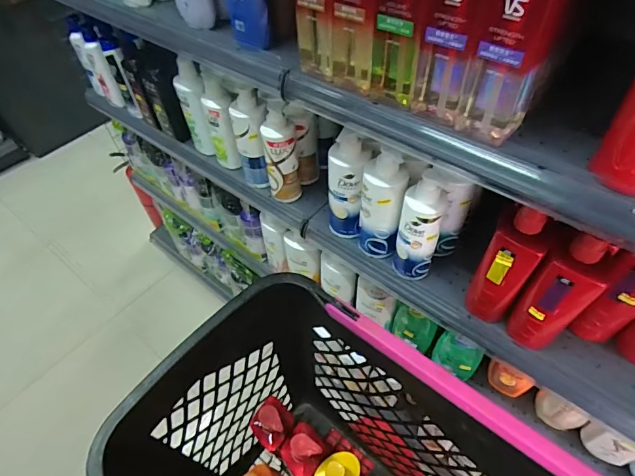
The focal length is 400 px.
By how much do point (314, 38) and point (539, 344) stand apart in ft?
1.833

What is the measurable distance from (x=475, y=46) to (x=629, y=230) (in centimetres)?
23.7

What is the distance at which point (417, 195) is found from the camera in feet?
2.012

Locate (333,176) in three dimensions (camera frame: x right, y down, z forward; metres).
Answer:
(0.028, -0.110, 0.713)

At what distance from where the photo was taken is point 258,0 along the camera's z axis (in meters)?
0.579

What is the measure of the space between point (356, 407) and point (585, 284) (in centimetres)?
44.9

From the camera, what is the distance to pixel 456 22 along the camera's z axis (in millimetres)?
400

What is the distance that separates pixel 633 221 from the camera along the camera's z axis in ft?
1.281

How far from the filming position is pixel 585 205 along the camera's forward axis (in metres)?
0.413

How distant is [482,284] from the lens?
0.638 meters

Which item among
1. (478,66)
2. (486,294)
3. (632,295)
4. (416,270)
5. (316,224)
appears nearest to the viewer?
(478,66)

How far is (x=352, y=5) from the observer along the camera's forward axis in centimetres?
46.2

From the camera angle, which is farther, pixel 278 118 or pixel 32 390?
pixel 32 390

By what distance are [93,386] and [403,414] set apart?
1.302 m

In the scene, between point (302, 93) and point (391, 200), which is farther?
point (391, 200)

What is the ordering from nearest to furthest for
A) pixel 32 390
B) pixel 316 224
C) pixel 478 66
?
pixel 478 66 → pixel 316 224 → pixel 32 390

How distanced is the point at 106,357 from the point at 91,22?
112.7 cm

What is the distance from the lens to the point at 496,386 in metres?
0.910

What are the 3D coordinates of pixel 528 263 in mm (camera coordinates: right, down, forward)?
(288, 34, 548)

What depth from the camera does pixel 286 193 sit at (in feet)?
2.782

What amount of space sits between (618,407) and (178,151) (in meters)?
1.088

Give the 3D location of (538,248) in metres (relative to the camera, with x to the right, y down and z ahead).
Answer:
(0.291, 0.013, 0.528)

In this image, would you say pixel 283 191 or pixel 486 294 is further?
pixel 283 191
